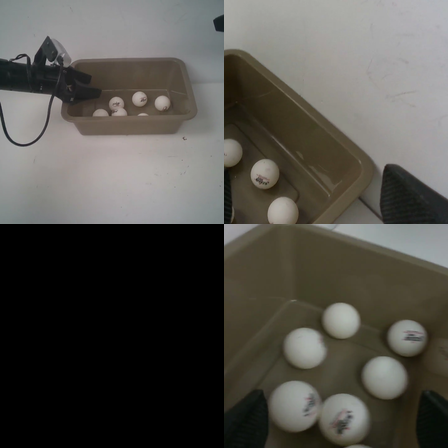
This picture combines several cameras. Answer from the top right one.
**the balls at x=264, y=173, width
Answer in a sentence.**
A grasp on the balls at x=264, y=173 requires a jaw opening of about 4.1 centimeters.

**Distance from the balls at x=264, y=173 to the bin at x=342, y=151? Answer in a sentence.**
The straight-line distance between the bin at x=342, y=151 and the balls at x=264, y=173 is 10.8 centimeters.

